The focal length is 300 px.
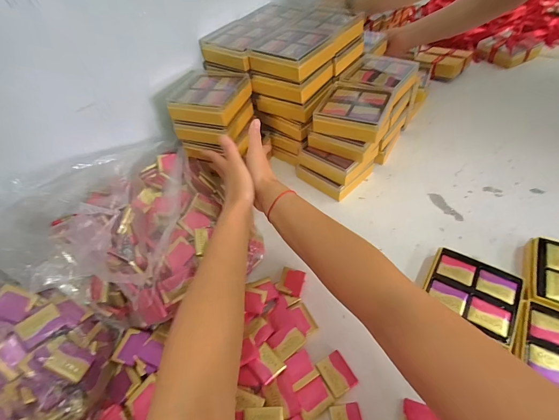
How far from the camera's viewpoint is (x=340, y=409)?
1.018 ft

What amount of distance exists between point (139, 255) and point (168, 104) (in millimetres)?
236

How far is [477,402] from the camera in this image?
7.54 inches

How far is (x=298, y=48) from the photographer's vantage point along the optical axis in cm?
44.8

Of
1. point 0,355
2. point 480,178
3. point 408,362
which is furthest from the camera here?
point 480,178

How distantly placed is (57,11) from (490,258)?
27.70 inches

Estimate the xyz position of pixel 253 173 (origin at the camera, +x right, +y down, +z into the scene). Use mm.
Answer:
(-36, -50, 411)

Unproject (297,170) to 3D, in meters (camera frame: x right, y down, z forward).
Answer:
(0.034, -0.072, 0.541)

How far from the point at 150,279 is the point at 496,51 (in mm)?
952

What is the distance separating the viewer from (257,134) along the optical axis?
439 mm

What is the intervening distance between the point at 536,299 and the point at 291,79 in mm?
420

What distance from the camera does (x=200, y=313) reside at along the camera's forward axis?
276 millimetres

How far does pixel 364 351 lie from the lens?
348mm

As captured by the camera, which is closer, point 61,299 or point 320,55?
point 61,299

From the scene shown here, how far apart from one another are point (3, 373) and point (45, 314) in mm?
63

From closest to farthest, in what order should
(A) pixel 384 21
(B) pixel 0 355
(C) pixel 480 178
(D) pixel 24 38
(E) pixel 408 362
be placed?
(E) pixel 408 362, (B) pixel 0 355, (D) pixel 24 38, (C) pixel 480 178, (A) pixel 384 21

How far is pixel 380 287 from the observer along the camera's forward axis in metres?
0.272

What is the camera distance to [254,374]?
13.10 inches

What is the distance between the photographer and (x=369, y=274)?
28.1cm

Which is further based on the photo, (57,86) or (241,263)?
(57,86)

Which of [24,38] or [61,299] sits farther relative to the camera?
[24,38]

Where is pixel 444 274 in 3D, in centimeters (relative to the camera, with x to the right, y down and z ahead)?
(20.9, 8.2, 37.7)

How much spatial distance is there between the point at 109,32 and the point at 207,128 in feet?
0.764
